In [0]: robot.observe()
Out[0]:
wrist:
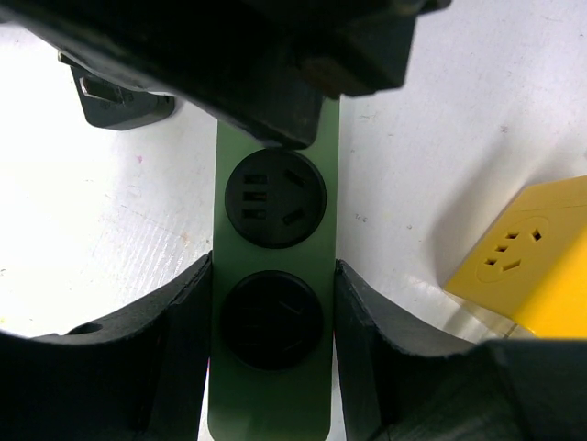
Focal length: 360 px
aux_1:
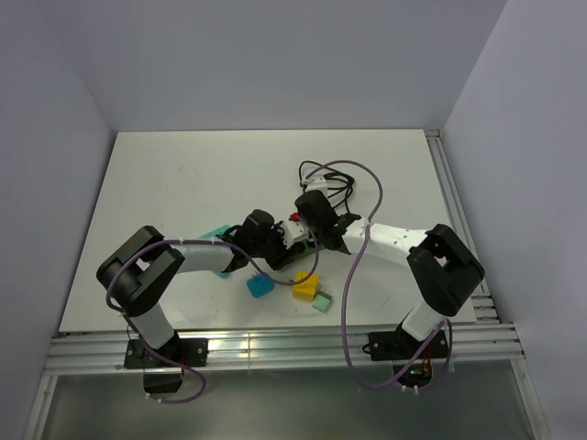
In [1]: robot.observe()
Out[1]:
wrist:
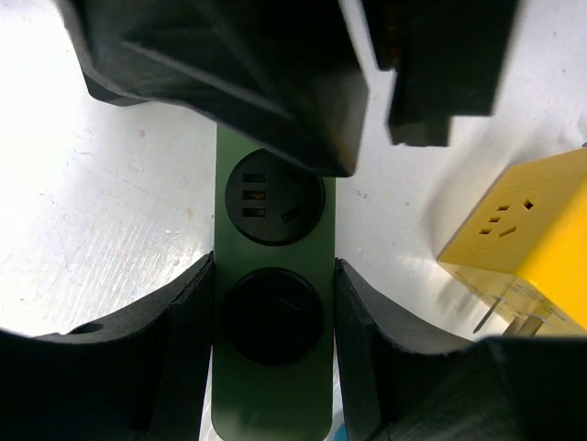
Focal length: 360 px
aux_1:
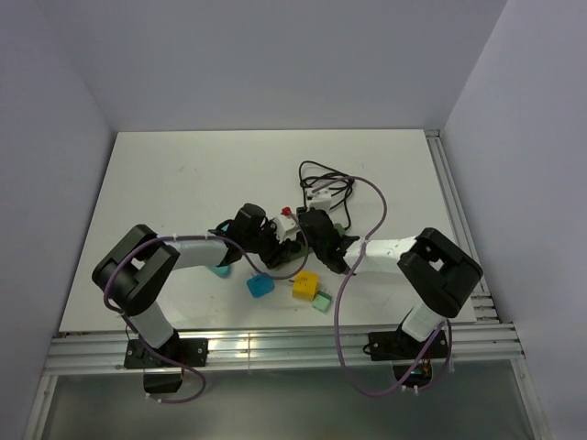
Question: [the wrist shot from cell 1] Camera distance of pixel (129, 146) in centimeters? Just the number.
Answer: 16.0

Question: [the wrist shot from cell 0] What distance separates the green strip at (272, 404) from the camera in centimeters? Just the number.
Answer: 13.1

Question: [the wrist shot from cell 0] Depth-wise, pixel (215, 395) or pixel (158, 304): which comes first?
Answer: pixel (158, 304)

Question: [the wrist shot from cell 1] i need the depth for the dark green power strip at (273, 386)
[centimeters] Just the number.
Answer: 13.1

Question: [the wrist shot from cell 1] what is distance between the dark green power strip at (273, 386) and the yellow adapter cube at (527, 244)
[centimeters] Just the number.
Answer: 10.1

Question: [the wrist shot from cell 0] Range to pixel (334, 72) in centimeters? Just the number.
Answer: 3.7

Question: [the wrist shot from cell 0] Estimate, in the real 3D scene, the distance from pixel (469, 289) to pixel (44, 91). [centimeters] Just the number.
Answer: 20.4

